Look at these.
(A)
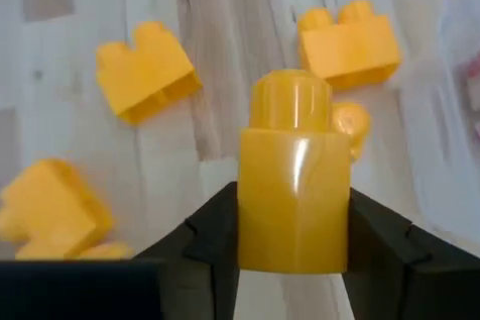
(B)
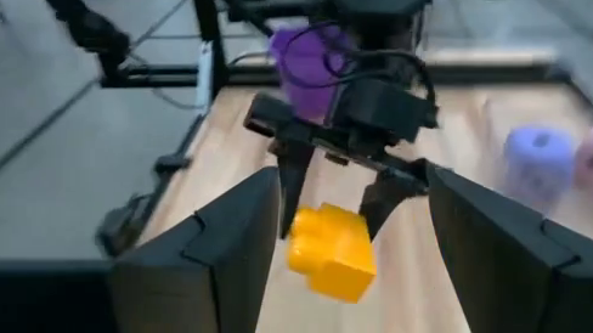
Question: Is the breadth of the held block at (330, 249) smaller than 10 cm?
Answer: yes

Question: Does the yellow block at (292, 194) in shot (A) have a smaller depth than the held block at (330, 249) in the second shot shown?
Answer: yes

